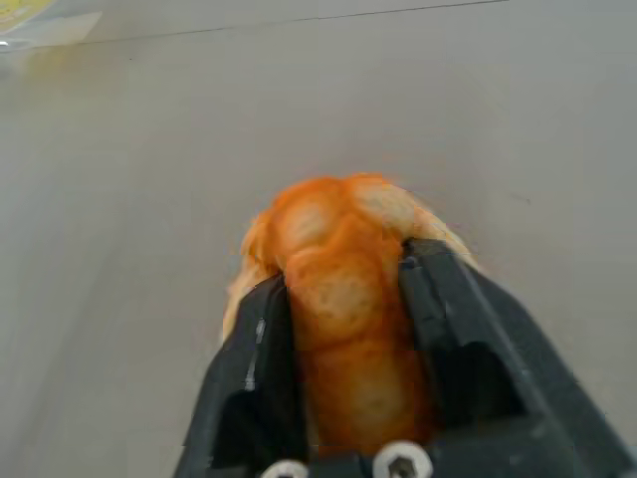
### How far is the orange snack at pixel (343, 298) located from point (458, 340)? Measure in mm.
about 23 millimetres

### How far does the camera sit from the orange snack at pixel (343, 298)? Measure in mm.
about 76 millimetres

### Let me know the depth of point (458, 340). Measure in mm.
about 60 millimetres

